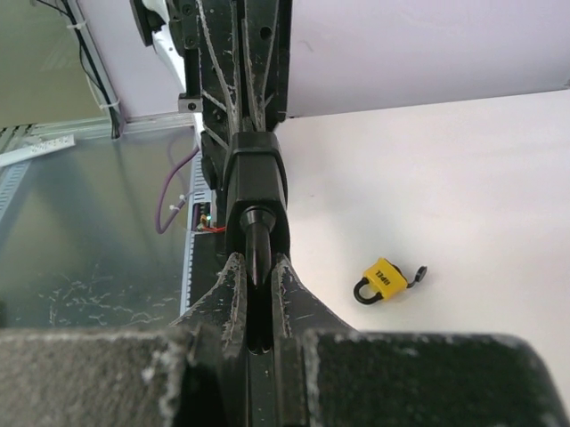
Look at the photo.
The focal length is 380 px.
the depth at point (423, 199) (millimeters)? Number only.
622
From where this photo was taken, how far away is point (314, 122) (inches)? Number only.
30.7
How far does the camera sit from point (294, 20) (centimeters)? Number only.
72.1
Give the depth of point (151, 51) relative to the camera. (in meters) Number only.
0.719
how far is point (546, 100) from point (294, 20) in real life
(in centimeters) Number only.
52.6
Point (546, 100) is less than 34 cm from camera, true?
No
